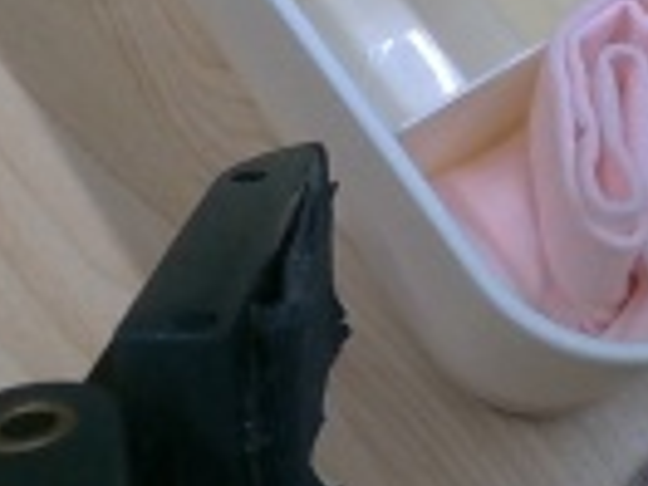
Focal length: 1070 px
Seen from the camera, the pink cloth at (x=640, y=169) lies at a depth of 17.3 centimetres.
The surface at (x=567, y=419) lies at roughly 21.7 centimetres from the camera.
As far as I can tell, the surface at (x=46, y=110) is 23.9 centimetres from the camera.
Depth comparison of the surface at (x=110, y=463) and the surface at (x=596, y=139): the farther is the surface at (x=596, y=139).
The distance between the camera and the surface at (x=567, y=390) comes out to 17.8 centimetres.
The surface at (x=56, y=468) appears at a camera distance of 6.7 centimetres.
